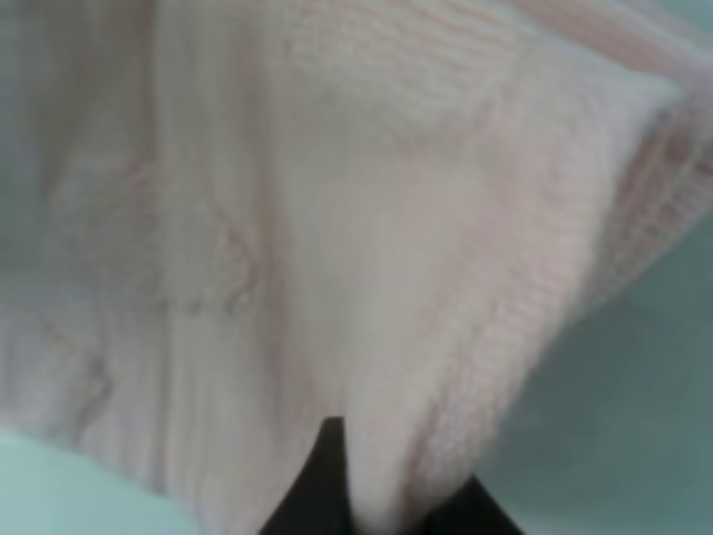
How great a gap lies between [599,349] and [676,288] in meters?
0.019

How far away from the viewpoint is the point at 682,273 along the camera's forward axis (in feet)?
0.416

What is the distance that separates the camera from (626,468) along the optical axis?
0.147m

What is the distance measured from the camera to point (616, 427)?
14.3 cm

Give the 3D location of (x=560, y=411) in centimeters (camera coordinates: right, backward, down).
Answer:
(4.2, -14.4, 3.0)

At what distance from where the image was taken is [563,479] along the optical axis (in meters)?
0.151

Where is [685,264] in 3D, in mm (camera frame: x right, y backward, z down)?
(60, -126, -1)

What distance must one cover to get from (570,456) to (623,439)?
0.011 m

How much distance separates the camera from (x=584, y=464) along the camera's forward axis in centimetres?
14.8

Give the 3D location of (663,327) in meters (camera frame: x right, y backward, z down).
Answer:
(0.059, -0.132, 0.011)

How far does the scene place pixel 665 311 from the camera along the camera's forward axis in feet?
0.429

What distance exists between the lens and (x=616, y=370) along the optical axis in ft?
0.453

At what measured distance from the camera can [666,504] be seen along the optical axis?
5.80 inches

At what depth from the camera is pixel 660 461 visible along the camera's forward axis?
0.144 m
